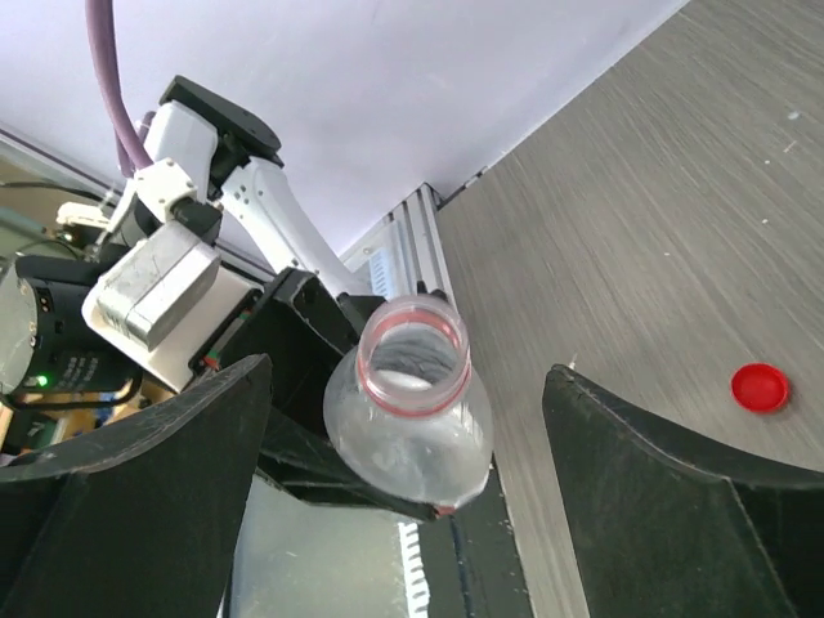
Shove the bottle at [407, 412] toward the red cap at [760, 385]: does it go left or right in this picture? Right
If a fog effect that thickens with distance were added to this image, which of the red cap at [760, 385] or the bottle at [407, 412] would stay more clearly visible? The bottle
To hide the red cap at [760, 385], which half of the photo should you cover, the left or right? Right
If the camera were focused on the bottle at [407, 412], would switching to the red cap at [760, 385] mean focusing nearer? No
